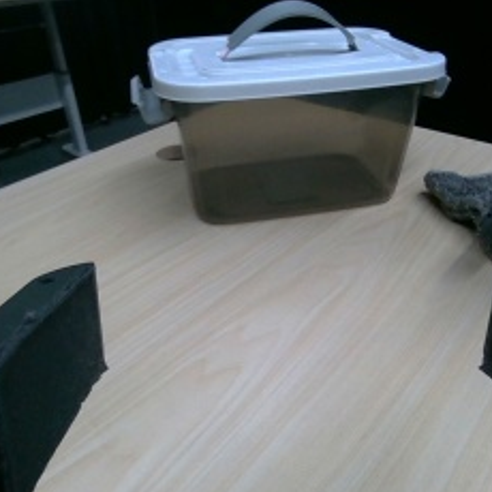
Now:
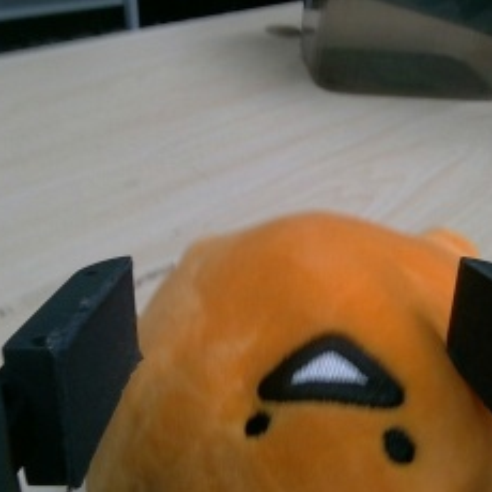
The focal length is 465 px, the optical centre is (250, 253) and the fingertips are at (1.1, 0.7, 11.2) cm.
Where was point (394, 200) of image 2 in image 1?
[264, 366]
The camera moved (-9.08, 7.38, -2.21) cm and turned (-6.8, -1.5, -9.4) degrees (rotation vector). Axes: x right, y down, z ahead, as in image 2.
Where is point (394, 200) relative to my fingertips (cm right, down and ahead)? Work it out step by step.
Same point in image 1: (264, 366)
Lens distortion: small
Without the rotation = (264, 366) rotated by (6.8, 1.5, 9.4) degrees = (262, 311)
Shift in x = 262 − 394 = -132 px
Pixels from centre = 262 − 250 = 12 px
Depth = (focal length × move right − pixels from centre × move ahead) / shift = (465 × (-9.08) − 12 × (-2.21)) / (-132) = (-4222.2 − (-26.52)) / (-132) = -4195.68 / (-132) = 31.8 cm
Right of the camera = (x − centre x) × depth / focal length = (394 − 250) × 31.8 / 465 = 9.8 cm
Down from the camera = (y − centre y) × depth / focal length = (200 − 253) × 31.8 / 465 = -3.6 cm
Offset = (right, down, depth) − fingertips = (9.8, -3.6, 31.8) − (1.1, 0.7, 11.2) = (8.7, -4.3, 20.6) cm
Between the fingers? no
